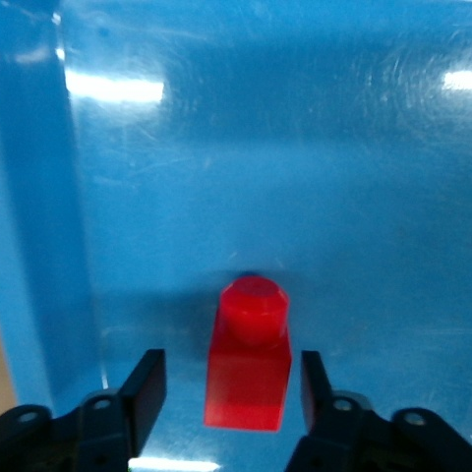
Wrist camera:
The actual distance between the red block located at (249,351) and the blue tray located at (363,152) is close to 8.2 cm.
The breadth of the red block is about 2.9 cm.
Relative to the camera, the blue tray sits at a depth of 13.8 cm.
